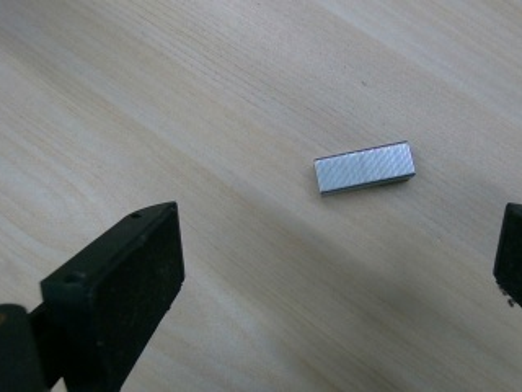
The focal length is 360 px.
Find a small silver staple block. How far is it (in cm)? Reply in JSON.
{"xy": [359, 169], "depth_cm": 12.4}
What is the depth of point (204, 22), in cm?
14.6
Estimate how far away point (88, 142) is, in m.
0.142
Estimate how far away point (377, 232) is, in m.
0.131
